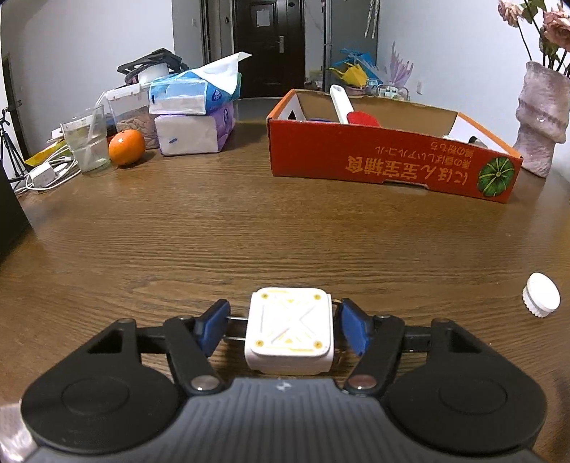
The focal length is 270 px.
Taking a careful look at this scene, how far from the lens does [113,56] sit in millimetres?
1886

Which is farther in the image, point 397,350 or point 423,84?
point 423,84

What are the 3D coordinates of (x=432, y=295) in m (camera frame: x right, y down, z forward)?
(0.109, 0.046, 0.175)

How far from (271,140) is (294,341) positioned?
0.227 m

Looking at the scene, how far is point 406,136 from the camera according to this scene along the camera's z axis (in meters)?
0.255

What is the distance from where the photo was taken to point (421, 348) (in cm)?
9.1

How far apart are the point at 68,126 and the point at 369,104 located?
52.6 cm

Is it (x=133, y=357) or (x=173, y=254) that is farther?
(x=173, y=254)

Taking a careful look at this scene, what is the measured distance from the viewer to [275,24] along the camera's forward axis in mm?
3424

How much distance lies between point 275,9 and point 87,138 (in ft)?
14.722

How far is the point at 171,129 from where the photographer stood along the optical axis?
35.7 centimetres

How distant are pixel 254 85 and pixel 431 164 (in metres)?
4.577

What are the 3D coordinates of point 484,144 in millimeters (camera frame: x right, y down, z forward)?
(313, -138, 322)

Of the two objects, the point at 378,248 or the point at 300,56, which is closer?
the point at 378,248

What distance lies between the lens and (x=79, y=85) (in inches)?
78.97

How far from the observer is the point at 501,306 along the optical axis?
158mm

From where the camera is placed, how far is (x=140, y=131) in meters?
0.402
